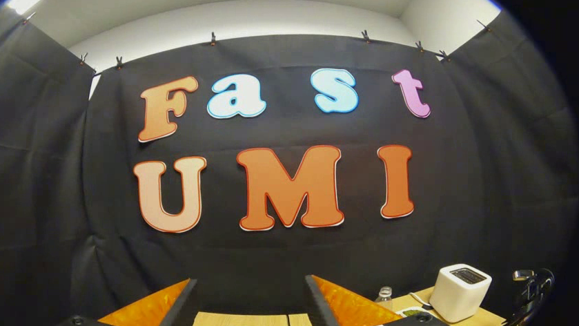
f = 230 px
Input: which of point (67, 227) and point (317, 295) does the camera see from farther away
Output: The more distant is point (67, 227).
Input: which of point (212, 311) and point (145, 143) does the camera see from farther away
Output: The more distant is point (145, 143).
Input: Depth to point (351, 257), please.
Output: 69.0 centimeters, roughly.
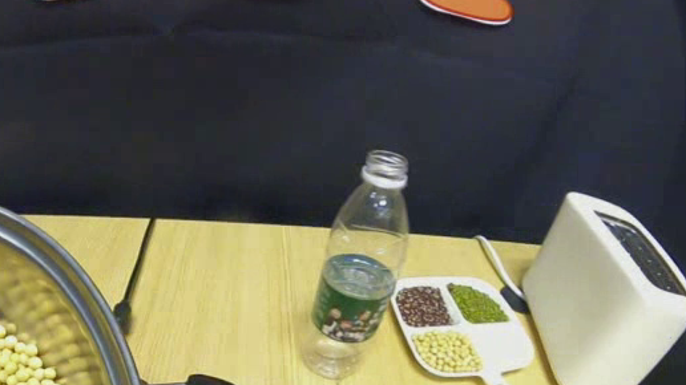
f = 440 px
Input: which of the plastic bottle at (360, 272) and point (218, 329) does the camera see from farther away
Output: The more distant is point (218, 329).
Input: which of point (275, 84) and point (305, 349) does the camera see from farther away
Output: The more distant is point (275, 84).
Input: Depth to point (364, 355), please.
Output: 35.6 centimeters, roughly.
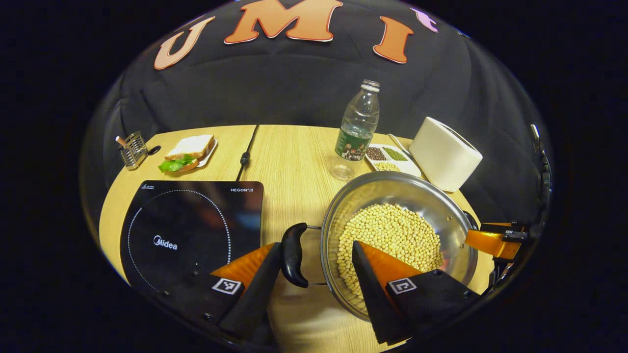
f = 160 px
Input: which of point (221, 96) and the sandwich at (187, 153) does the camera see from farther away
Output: The more distant is point (221, 96).
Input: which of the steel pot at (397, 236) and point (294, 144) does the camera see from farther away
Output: The more distant is point (294, 144).
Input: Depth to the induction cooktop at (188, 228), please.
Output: 15.1 centimeters, roughly.
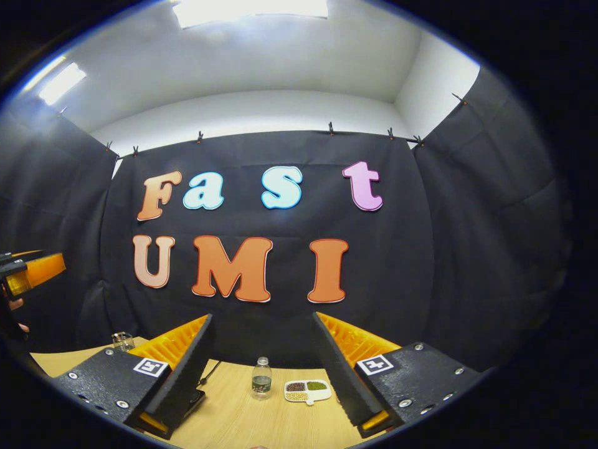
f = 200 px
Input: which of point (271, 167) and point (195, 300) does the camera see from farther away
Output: The more distant is point (271, 167).
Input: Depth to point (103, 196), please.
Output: 75.3 centimeters, roughly.
